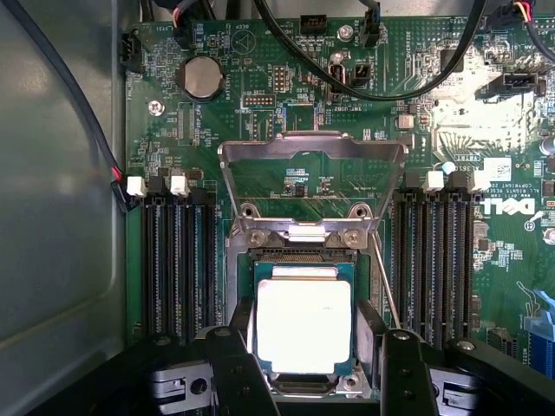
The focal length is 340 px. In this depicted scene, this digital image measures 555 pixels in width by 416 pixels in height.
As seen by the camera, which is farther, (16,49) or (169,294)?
(169,294)

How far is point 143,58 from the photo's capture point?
6.78 inches

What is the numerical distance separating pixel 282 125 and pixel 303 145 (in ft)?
0.22

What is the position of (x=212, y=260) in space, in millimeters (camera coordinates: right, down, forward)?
(-32, 24, 170)

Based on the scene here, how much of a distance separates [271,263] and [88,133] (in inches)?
3.86

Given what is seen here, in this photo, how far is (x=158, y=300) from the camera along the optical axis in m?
0.17

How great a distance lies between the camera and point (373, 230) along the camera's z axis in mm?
157

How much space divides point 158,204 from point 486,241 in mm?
159

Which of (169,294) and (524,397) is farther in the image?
(169,294)

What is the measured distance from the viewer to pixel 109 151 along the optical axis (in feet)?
0.51

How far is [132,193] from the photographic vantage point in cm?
15.5

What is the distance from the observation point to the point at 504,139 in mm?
165

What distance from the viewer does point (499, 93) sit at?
0.535 ft

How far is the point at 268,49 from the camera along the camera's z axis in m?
0.17

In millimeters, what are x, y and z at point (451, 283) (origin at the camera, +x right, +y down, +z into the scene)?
(85, 35, 165)

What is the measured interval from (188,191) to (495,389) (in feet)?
0.44

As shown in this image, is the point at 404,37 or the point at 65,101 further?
the point at 404,37

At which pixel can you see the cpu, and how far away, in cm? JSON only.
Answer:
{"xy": [303, 325], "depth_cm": 14.1}
